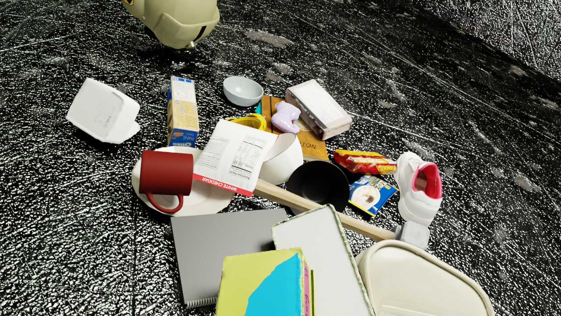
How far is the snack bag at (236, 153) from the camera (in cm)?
76.1
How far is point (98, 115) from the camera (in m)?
0.76
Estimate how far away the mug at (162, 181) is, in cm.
67.7
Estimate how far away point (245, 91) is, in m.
1.02
